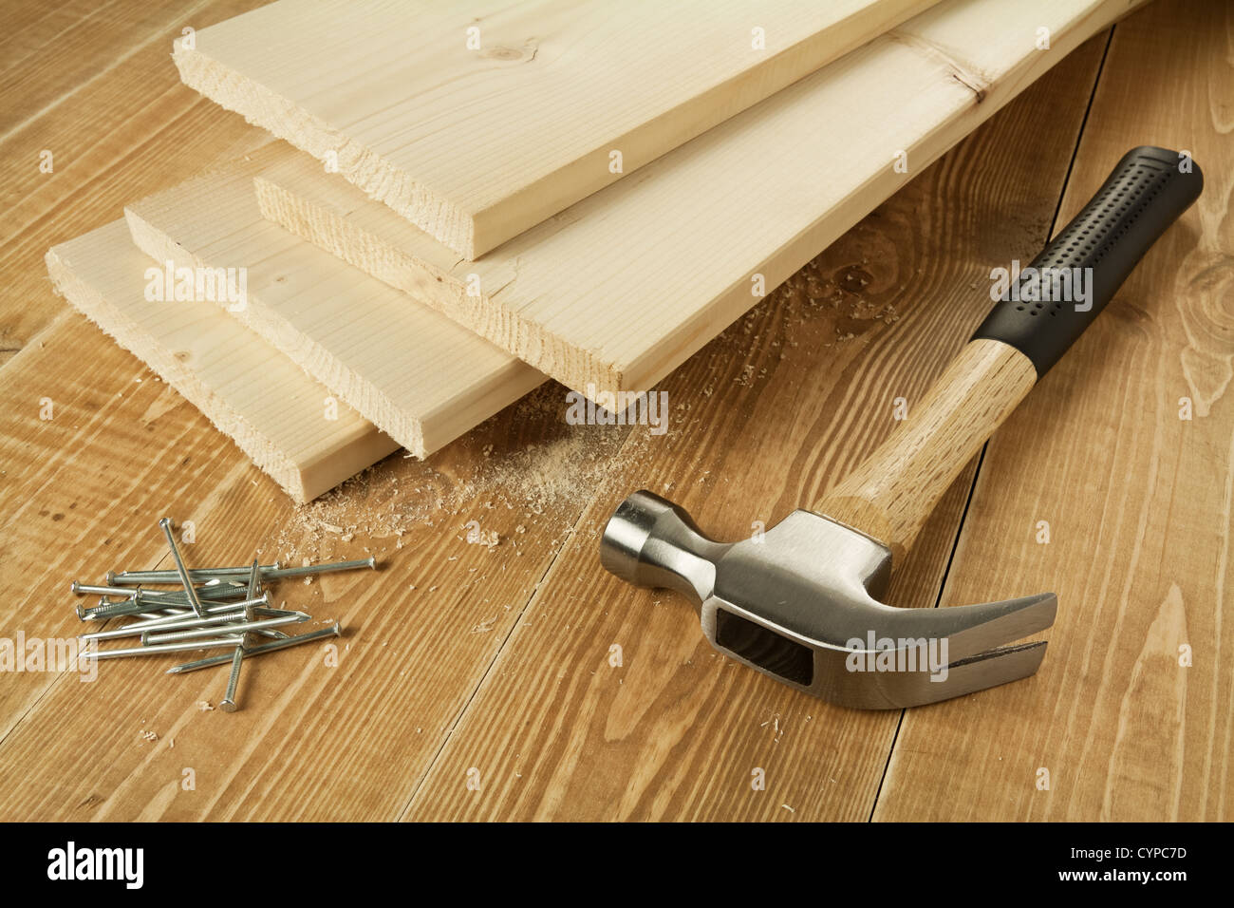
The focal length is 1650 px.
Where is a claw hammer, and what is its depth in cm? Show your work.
Position in the image: (897, 487)
Edge pixels: (754, 665), (1193, 165)
Span in pixels = √((1193 - 754)² + (665 - 165)²) = 665 px
Actual span ≈ 22.8 cm
Depth = focal length × actual span / span in pixels = 1650 × 22.8 / 665 = 56.6 cm
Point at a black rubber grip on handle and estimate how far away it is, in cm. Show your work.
Position in the image: (1093, 255)
Edge pixels: (1012, 345), (1183, 157)
Span in pixels = √((1183 - 1012)² + (345 - 157)²) = 254 px
Actual span ≈ 10.2 cm
Depth = focal length × actual span / span in pixels = 1650 × 10.2 / 254 = 66.3 cm
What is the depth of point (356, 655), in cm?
57.4
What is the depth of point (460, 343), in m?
0.61
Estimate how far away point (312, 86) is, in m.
0.62
